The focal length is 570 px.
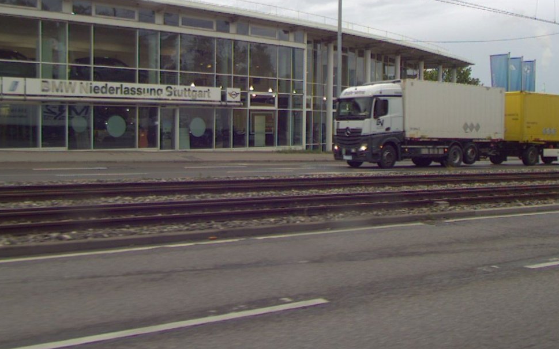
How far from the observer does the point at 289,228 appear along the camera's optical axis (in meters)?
8.88

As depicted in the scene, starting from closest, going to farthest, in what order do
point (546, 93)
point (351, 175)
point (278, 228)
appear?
point (278, 228) → point (351, 175) → point (546, 93)

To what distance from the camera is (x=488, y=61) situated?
48.9 metres

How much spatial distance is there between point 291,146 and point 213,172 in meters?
19.4

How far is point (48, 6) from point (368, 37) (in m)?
26.6

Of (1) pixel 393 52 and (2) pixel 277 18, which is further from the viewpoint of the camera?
(1) pixel 393 52

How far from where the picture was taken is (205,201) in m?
10.8

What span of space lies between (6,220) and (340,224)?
16.7ft

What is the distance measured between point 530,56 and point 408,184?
1747 inches

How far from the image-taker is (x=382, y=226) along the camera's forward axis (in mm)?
9419

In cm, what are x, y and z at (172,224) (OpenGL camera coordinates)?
(-157, -70, -831)

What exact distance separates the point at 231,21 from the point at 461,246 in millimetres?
29180

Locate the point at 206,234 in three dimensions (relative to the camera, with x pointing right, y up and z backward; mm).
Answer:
(-1066, -822, -8216)

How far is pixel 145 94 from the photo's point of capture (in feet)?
100

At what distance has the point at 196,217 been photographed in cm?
868

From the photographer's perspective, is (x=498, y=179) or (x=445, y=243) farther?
(x=498, y=179)

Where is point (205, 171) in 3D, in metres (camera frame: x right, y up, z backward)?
(-2.17, 0.07, -16.52)

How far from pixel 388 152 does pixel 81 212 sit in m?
18.6

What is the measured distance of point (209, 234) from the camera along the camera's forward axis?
8.21m

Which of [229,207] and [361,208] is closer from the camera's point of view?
[229,207]

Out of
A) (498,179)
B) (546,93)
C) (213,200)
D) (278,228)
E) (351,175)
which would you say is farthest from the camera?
(546,93)

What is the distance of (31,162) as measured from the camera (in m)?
20.3

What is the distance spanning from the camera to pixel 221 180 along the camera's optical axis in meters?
14.2
